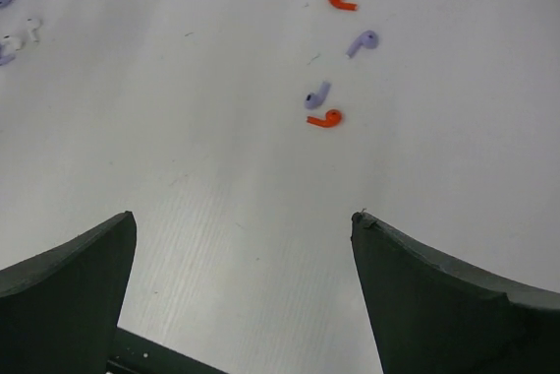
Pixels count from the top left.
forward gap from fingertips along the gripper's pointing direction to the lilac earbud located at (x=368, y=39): 24.4cm
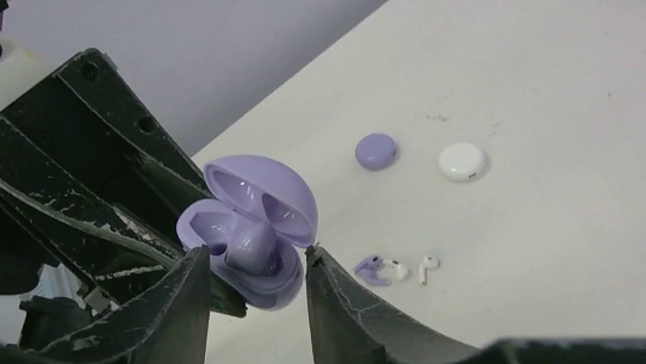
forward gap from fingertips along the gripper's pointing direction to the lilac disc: 32.1cm
